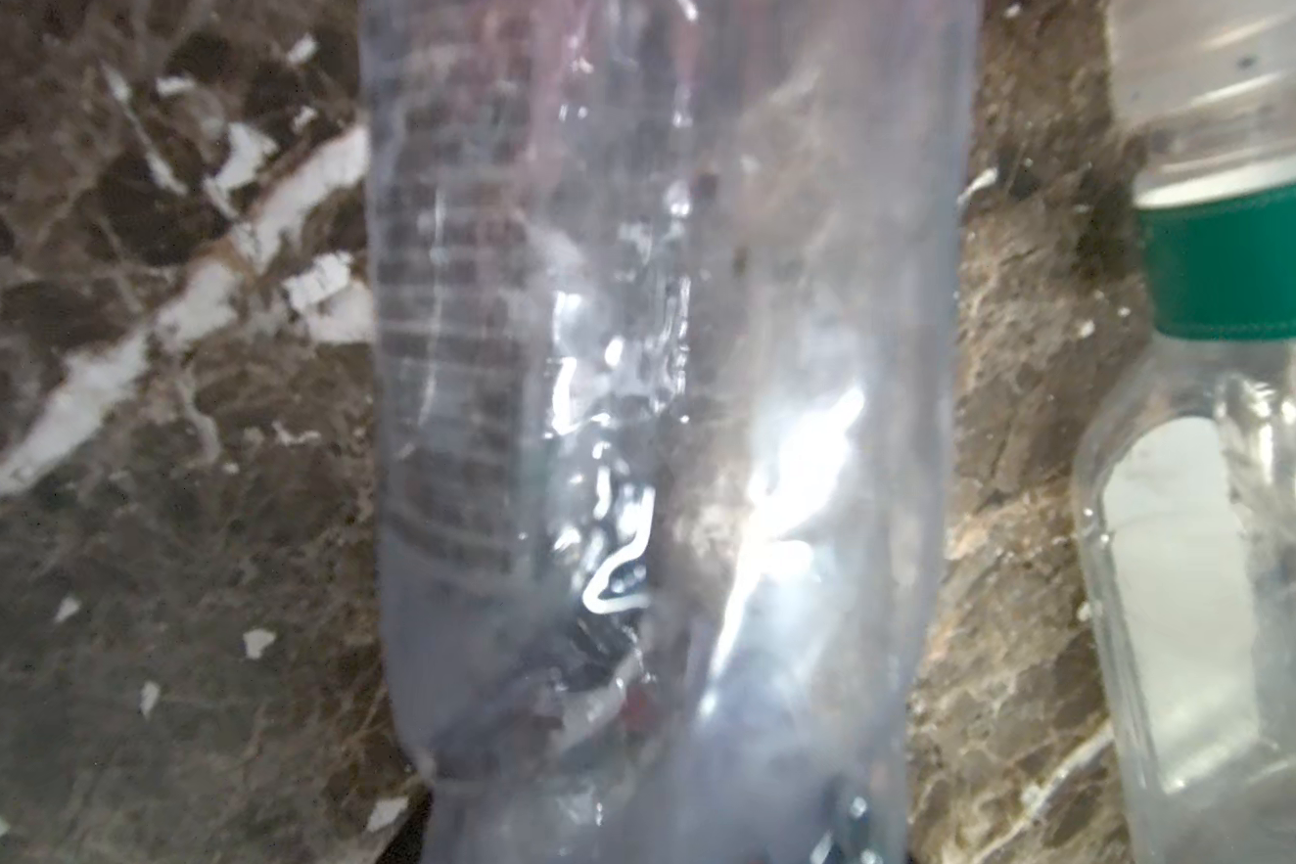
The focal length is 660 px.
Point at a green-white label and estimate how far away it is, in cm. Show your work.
Position in the image: (1245, 263)
Opposite edges: (1236, 196), (1255, 339)
Span in pixels = sqrt((1255 - 1236)^2 + (339 - 196)^2) = 144 px
Physical span: about 1.7 cm
Depth = focal length * physical span / span in pixels = 660 * 1.7 / 144 = 7.8 cm
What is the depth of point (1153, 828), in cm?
14.3
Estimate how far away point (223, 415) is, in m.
0.090
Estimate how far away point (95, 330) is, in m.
0.085
